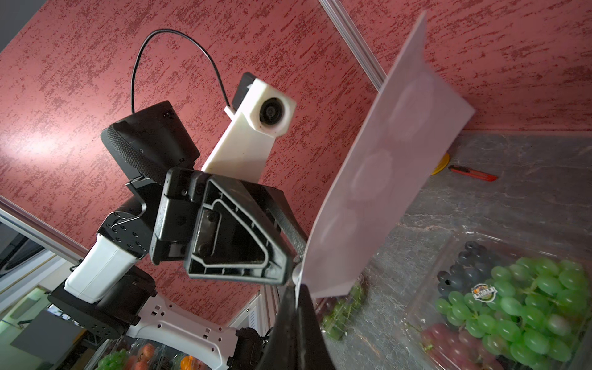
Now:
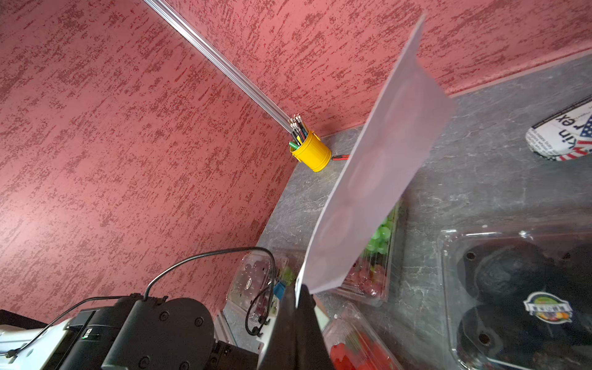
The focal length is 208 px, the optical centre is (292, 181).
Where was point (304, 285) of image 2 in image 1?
moved
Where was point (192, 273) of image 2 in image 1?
hidden
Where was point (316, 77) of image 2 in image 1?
[470, 50]
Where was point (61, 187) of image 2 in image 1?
hidden
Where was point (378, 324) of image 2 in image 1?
out of view
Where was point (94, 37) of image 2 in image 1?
out of view
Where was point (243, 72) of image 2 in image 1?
[359, 27]
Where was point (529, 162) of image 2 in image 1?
out of view
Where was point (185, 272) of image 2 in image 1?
hidden
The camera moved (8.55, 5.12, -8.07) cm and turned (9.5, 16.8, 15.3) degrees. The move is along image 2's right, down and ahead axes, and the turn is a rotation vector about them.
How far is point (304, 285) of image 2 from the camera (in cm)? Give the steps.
Match in image 1: it moved, so can't triangulate
Depth ≈ 9.3 cm
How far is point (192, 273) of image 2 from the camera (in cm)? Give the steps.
Match in image 1: hidden, so can't triangulate
Depth ≈ 72.1 cm
